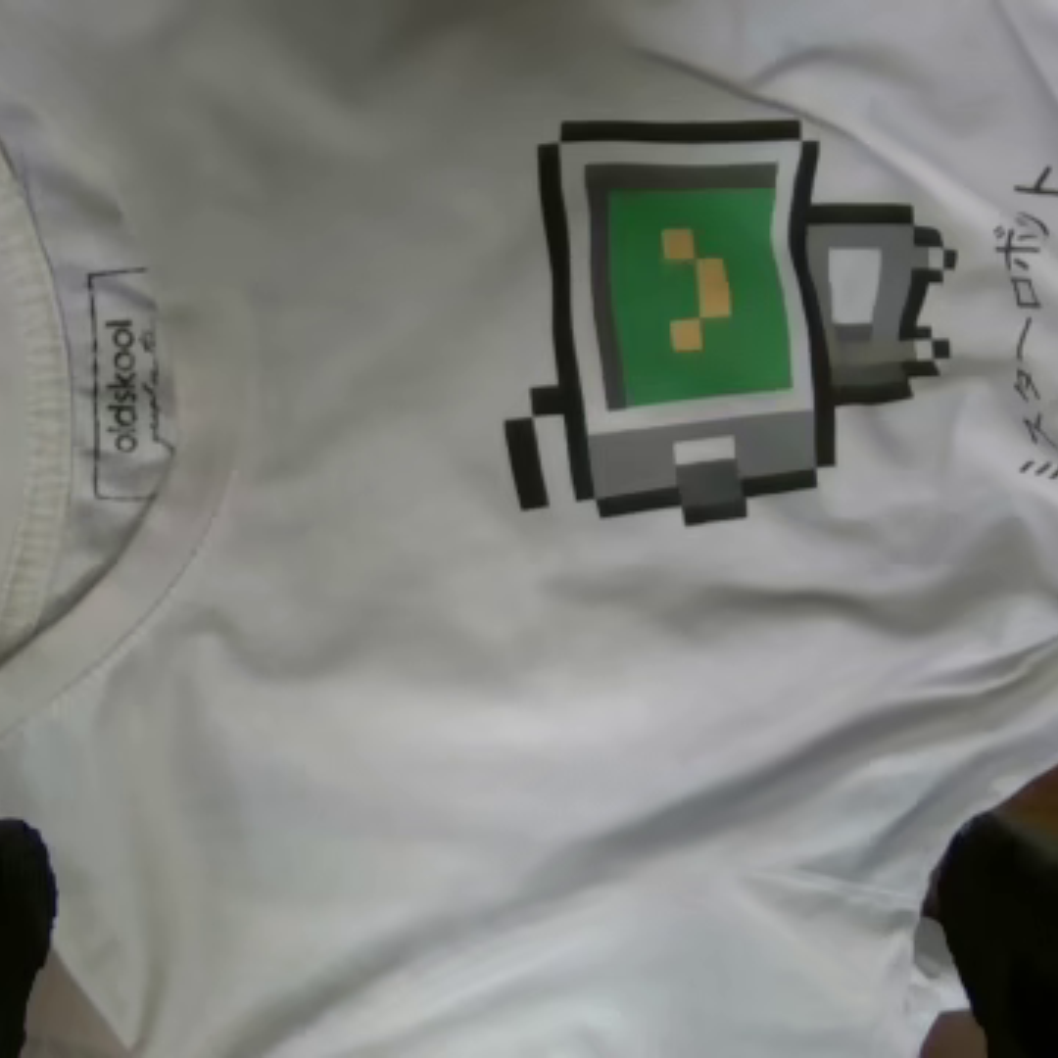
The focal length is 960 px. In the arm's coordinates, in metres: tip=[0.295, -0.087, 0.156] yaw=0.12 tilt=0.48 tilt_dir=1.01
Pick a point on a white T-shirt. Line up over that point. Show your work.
White T-shirt: pixel (777, 392)
Going straight down, the gripper lands at: (300, 600)
Error right in the picture ≈ 0.141 m
Error up in the picture ≈ 0.059 m
Picture right, in the arm's axes = (cos(yaw), sin(yaw)) = (cos(0.12), sin(0.12)) = (0.993, 0.120)
Picture up, in the arm's axes = (-sin(yaw), cos(yaw)) = (-0.120, 0.993)
Move = error right · picture right + error up · picture up = 0.141 · (0.993, 0.120) + 0.059 · (-0.120, 0.993) = (0.133, 0.076) m
Goal = tip + move = (0.295, -0.087) + (0.133, 0.076) = (0.428, -0.011) m
Length of the move = √(0.133² + 0.076²) = 0.153 m
Lined up already (within 0.02 m)? 0.153 ≥ 0.02, so no
